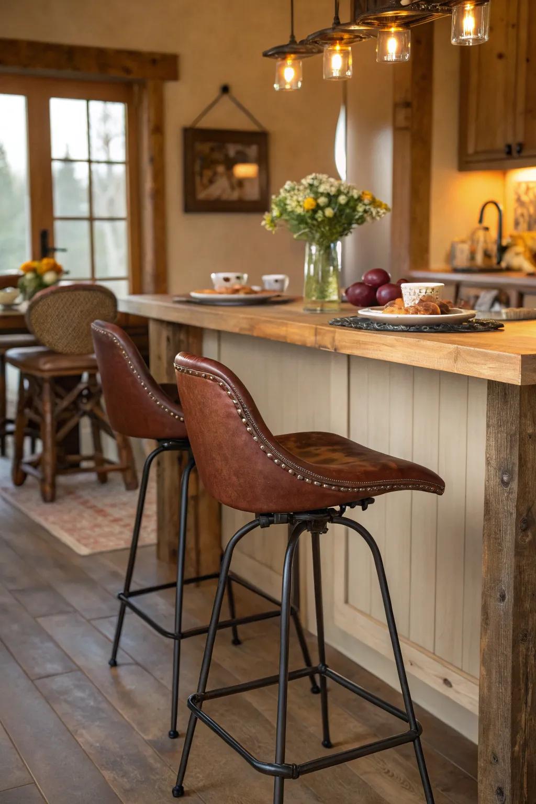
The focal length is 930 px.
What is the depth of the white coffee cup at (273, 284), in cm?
327.3
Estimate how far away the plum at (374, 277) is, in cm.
270.1
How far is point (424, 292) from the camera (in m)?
2.211
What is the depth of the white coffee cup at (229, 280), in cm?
315.0
